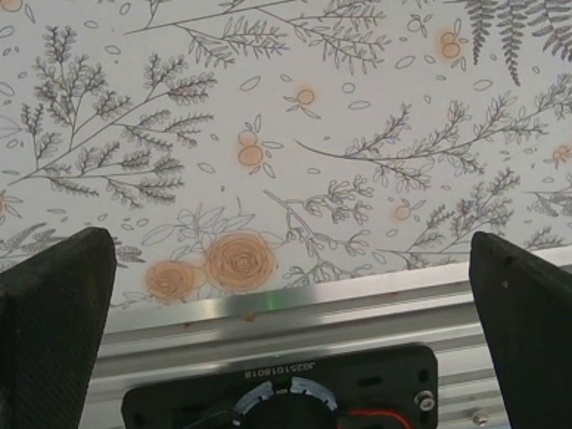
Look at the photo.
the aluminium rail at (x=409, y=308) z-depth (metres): 0.37
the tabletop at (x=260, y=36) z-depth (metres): 0.28
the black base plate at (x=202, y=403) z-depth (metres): 0.37
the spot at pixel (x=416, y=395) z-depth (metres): 0.38
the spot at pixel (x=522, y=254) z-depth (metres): 0.13
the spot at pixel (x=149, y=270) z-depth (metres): 0.33
